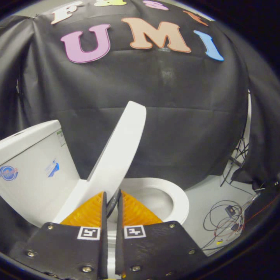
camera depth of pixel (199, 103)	67.8 centimeters
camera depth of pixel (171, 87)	65.4 centimeters
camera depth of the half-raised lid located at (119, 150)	13.2 centimeters
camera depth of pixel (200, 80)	62.3 centimeters
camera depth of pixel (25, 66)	42.0 centimeters
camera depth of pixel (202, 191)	90.1 centimeters
